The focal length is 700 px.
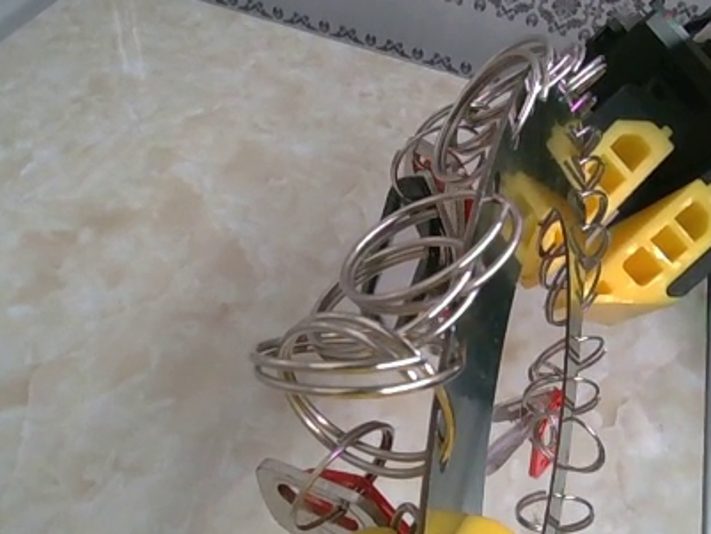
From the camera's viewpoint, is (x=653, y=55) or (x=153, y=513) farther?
(x=153, y=513)

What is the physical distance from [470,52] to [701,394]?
0.483m

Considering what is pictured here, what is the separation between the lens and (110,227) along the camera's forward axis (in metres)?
0.565

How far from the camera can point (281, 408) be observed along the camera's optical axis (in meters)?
0.468

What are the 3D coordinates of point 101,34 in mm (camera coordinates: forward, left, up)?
(746, 256, 235)

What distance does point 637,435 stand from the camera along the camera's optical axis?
471 millimetres

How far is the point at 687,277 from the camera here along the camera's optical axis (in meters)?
0.215

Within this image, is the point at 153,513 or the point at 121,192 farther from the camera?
the point at 121,192

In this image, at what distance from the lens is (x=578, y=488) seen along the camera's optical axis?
441 mm

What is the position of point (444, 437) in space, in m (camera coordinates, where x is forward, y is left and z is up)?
(0.079, -0.010, -0.020)

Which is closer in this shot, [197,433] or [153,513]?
[153,513]

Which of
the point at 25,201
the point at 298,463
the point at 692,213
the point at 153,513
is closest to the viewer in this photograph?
the point at 692,213

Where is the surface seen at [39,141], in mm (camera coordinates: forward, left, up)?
(629, 269, 107)

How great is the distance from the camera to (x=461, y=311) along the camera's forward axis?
8.0 centimetres

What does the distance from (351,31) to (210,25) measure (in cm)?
17.1

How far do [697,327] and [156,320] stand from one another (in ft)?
1.379

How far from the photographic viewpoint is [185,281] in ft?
1.757

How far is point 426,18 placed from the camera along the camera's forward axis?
0.807 meters

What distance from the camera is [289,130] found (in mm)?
668

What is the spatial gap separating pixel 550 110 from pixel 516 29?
72.2 cm

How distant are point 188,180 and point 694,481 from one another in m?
0.460

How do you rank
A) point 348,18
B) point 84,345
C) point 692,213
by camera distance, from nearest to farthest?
point 692,213, point 84,345, point 348,18

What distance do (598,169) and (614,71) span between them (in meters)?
0.052
